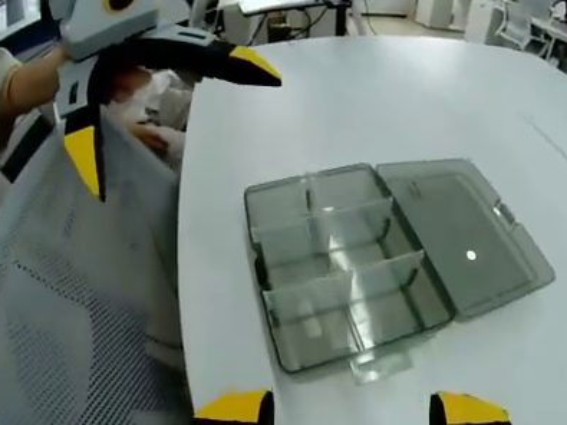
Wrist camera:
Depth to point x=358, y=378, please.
15.2 cm
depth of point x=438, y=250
21.8 cm
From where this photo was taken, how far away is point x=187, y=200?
34.2 cm
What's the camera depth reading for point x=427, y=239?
22.7 cm
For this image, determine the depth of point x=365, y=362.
15.5 cm
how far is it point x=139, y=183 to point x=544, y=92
86.7 cm
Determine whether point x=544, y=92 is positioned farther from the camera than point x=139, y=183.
Yes
